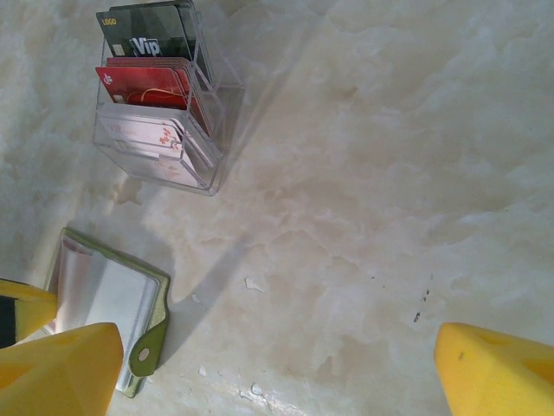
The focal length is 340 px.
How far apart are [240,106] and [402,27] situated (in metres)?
0.132

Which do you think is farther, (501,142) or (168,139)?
(168,139)

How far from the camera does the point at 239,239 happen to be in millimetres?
261

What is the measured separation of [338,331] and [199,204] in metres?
0.147

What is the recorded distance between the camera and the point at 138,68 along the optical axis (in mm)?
244

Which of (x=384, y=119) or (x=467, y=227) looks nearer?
(x=467, y=227)

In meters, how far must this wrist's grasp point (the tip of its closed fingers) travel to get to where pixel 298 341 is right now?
0.146

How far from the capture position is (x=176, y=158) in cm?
25.7

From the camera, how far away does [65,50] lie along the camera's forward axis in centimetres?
40.6

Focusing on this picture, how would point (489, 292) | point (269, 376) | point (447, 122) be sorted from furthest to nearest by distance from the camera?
point (269, 376) > point (447, 122) > point (489, 292)

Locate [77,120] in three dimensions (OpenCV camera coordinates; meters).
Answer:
(-0.222, -0.102, 0.375)

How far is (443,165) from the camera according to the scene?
0.674 feet

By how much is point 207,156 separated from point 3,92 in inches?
15.47

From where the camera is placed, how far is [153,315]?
280 millimetres

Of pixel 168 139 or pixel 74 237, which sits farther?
pixel 74 237

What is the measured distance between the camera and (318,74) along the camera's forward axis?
0.252m

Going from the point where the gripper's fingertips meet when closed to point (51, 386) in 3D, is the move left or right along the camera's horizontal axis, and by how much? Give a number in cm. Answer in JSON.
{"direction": "left", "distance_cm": 4.5}

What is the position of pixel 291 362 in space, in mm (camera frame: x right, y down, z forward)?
(10, 102, 229)

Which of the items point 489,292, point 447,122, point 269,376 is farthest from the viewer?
point 269,376

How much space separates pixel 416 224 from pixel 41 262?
38.0 cm

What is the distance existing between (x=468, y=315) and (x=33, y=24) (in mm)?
590

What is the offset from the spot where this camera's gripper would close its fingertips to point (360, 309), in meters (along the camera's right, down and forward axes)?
(0.052, 0.026, 0.121)

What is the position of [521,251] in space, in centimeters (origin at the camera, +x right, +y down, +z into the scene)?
(13.2, 2.2, 18.2)

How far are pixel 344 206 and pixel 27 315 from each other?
0.273 m

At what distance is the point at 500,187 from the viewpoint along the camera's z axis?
19.1cm

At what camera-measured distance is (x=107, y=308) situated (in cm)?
29.7

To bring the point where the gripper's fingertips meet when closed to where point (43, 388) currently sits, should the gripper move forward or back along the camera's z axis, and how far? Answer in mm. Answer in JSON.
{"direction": "back", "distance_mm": 29}
